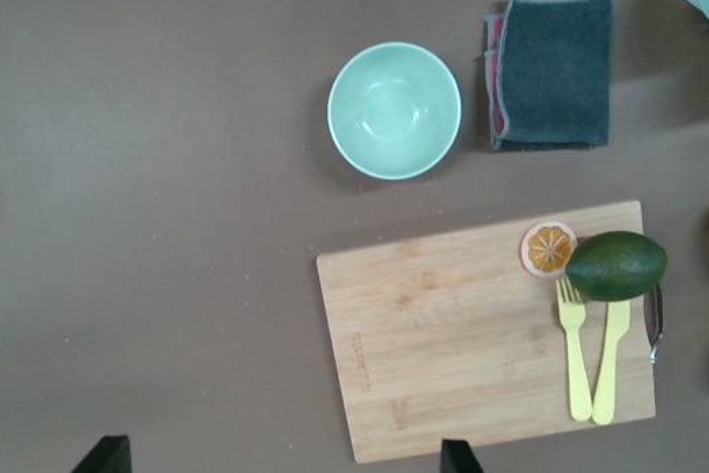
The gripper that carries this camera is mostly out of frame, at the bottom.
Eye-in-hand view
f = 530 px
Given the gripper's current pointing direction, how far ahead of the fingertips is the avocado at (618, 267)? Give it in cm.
The avocado at (618, 267) lies ahead of the gripper tips, along the gripper axis, by 31.3 cm.

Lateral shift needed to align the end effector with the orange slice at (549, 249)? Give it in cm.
Seen from the wrist camera, the orange slice at (549, 249) is offset from the fingertips by 24.0 cm right.

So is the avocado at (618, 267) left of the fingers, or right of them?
From the hand's current position, the avocado at (618, 267) is to the right.

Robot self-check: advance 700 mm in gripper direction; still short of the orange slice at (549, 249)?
No.

